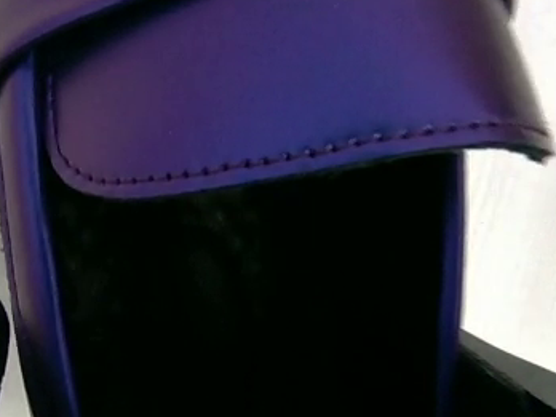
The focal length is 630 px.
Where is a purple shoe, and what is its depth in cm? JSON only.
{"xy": [211, 45], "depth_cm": 8.4}
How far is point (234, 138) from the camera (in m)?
0.081
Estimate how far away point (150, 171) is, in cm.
8.5
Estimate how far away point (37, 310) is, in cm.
10.0
